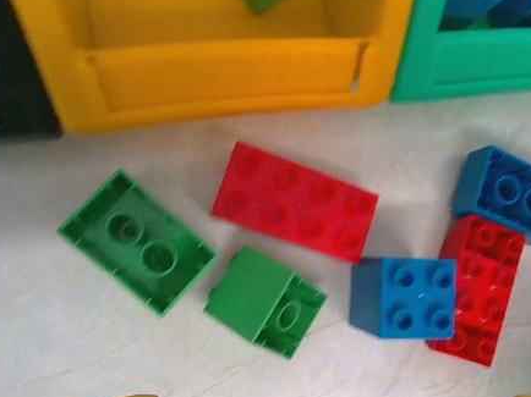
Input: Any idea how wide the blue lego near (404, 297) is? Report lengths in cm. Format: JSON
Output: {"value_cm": 3.0}
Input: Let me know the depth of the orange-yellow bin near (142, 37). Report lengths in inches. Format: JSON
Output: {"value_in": 7.6}
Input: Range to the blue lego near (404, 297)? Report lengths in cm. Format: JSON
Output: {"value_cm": 18.5}
